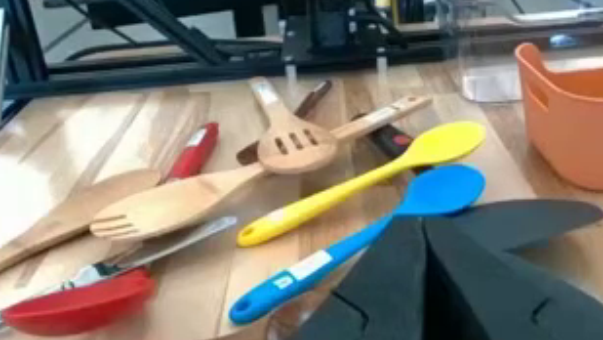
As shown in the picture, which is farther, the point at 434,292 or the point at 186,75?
the point at 186,75

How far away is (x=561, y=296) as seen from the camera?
29.8 cm

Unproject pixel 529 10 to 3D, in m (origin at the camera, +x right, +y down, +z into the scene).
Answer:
(0.227, -0.158, 0.603)

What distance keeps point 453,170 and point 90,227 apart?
25.5cm

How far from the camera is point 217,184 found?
0.47 m

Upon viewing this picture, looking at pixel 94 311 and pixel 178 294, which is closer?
pixel 94 311

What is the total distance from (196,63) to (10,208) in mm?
317

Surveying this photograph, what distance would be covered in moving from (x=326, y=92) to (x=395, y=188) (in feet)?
0.75

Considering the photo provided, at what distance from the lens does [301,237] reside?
446 mm

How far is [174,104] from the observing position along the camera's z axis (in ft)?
2.33

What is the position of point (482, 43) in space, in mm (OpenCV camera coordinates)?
(179, -123, 602)

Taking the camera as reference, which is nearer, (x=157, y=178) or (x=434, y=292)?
(x=434, y=292)

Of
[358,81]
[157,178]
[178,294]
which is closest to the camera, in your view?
[178,294]

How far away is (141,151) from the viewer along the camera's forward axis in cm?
60.5

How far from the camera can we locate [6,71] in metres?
0.76

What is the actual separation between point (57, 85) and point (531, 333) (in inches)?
30.88

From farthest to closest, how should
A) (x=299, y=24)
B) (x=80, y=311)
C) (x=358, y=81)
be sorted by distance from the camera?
(x=299, y=24)
(x=358, y=81)
(x=80, y=311)

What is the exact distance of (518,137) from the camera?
545mm

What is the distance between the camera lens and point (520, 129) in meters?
0.56

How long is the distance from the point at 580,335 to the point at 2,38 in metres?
0.77

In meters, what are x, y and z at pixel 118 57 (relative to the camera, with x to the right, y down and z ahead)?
(-0.234, -0.146, 0.837)

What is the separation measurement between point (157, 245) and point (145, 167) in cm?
15.1

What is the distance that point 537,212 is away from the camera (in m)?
0.39
